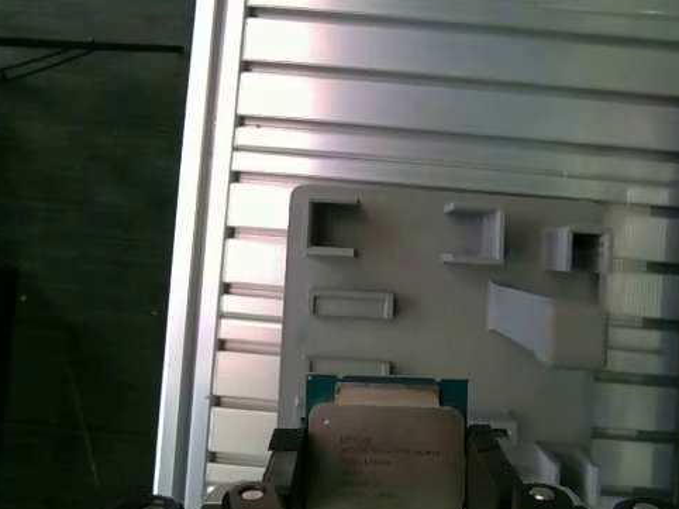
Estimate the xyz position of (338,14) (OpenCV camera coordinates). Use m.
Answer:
(0.000, -0.173, 0.397)

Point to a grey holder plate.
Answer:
(426, 268)

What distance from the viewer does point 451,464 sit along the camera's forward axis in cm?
15.2

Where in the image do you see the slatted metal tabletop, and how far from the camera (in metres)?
[466, 57], 0.393 metres

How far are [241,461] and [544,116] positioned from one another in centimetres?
32.7

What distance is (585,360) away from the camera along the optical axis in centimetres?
24.8

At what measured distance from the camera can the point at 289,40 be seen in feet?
1.30

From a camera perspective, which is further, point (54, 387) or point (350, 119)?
point (54, 387)

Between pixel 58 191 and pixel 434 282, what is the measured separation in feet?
3.74

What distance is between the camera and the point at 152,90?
125.9cm

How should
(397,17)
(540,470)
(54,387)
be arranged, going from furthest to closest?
(54,387), (397,17), (540,470)

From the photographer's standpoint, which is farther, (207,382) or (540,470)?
(207,382)

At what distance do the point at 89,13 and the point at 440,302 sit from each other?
1.25 metres

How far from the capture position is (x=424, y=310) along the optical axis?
0.39m

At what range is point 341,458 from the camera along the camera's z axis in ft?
0.50

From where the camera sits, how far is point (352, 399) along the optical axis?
0.16 meters

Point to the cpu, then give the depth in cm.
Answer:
[381,474], 15.3 cm

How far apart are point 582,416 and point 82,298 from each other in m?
1.15

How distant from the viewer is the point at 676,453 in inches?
15.19

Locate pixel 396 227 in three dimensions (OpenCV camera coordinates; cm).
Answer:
(4.0, -1.9, 39.0)
